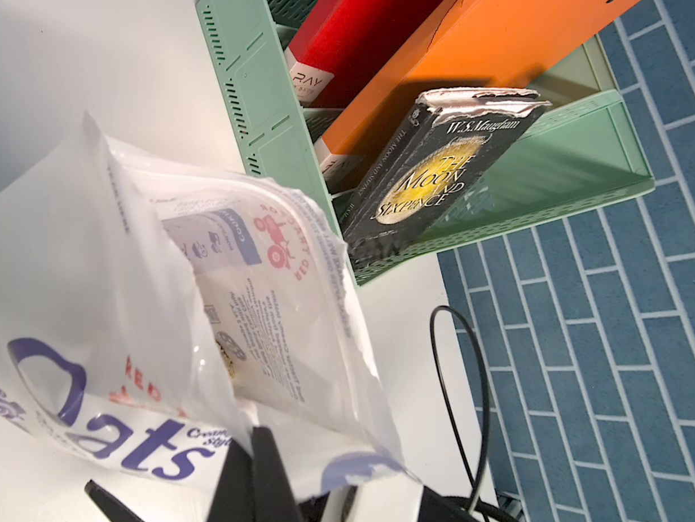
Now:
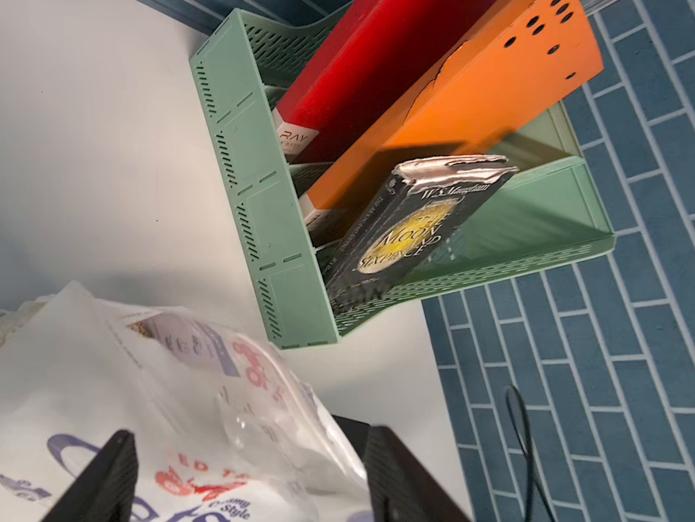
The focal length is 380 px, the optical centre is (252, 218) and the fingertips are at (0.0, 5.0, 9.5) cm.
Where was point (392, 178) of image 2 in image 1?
[416, 108]
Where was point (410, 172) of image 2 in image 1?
[436, 101]
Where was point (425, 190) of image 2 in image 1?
[451, 122]
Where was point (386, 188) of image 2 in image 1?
[409, 120]
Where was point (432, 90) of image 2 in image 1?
[461, 8]
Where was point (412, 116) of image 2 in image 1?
[438, 40]
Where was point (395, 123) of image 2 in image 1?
[419, 50]
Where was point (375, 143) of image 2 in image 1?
[397, 75]
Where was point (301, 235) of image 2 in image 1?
[316, 181]
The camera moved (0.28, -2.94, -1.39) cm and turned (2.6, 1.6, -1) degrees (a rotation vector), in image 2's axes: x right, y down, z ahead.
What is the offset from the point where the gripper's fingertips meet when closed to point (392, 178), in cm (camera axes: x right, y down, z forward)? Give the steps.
In image 1: (416, 108)
Lens distortion: small, but non-square pixels can throw off triangulation
Depth by eye ≈ 28.1 cm
Right of the camera ≈ 10.4 cm
Down from the camera ≈ -2.7 cm
Offset = (right, down, depth) - fingertips = (10.4, -2.7, 28.1) - (0.0, 5.0, 9.5) = (10.4, -7.7, 18.6) cm
If I closed now, would that point be between the fingertips? no
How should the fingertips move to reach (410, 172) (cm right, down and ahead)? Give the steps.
In image 1: (436, 101)
Lens distortion: small, but non-square pixels can throw off triangulation
Depth by eye ≈ 28.3 cm
Right of the camera ≈ 11.9 cm
Down from the camera ≈ -3.2 cm
Offset = (right, down, depth) - fingertips = (11.9, -3.2, 28.3) - (0.0, 5.0, 9.5) = (11.9, -8.2, 18.8) cm
If I closed now, would that point be between the fingertips? no
